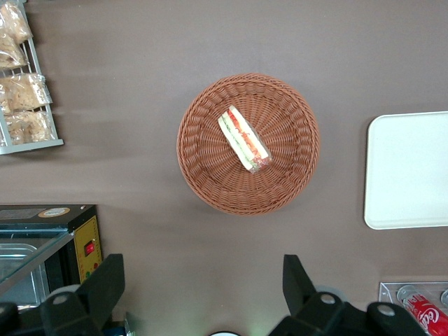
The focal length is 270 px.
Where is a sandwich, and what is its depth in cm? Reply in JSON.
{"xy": [244, 138], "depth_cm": 51.0}
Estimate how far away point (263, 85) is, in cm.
54.0
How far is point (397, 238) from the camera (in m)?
0.649
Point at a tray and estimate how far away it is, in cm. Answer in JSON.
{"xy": [409, 169], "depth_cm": 61.1}
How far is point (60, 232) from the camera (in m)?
0.538
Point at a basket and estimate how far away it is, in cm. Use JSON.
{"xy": [204, 164], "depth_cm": 61.3}
